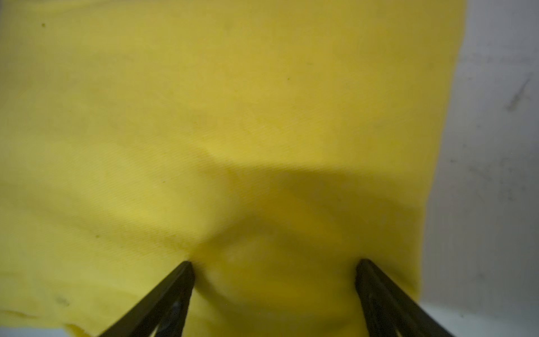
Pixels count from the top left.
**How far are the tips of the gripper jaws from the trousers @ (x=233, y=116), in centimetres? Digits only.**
7.4

